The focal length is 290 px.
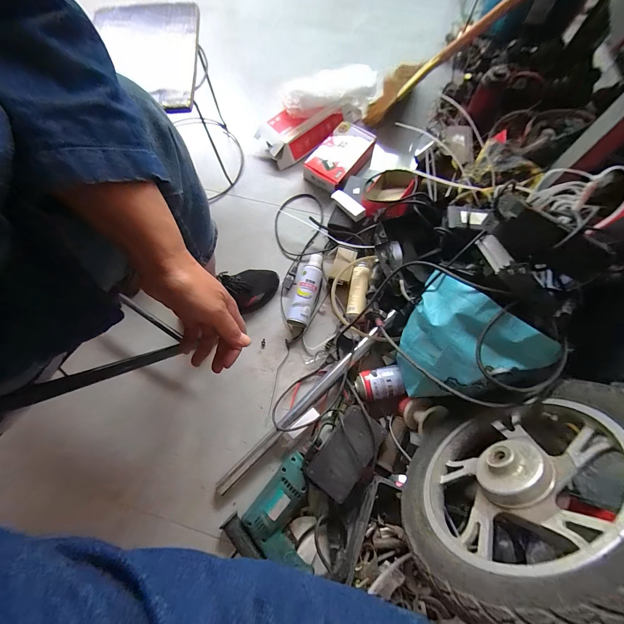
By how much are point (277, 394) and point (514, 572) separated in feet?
1.582

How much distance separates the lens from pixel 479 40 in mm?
863

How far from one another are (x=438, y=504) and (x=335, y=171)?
77.2 cm

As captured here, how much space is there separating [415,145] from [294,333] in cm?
73.8

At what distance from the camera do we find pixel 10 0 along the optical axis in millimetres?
179

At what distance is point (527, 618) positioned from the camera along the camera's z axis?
0.881ft

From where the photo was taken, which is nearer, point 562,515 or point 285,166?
point 562,515

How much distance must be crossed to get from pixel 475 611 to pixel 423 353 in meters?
0.336

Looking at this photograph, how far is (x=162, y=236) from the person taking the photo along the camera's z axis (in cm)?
24.9

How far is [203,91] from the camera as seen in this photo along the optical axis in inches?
34.89

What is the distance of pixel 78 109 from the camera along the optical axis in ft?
0.669

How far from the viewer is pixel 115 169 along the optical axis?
0.727ft

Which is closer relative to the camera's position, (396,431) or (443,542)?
(443,542)

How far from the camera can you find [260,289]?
720 mm

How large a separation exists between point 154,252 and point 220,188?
665 millimetres

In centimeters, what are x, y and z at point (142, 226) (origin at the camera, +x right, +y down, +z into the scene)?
(-14.0, -7.1, 24.0)

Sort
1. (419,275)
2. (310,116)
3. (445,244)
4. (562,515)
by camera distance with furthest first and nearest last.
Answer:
(310,116) → (419,275) → (445,244) → (562,515)

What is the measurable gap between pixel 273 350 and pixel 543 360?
1.720ft

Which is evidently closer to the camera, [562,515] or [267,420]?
[562,515]

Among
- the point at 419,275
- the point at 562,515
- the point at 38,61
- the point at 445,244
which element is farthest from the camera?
the point at 419,275

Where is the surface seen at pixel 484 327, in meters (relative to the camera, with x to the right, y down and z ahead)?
(0.283, 0.026, 0.487)

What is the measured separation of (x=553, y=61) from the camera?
859 mm

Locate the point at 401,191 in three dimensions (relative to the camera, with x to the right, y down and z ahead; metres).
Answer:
(0.249, -0.337, 0.817)
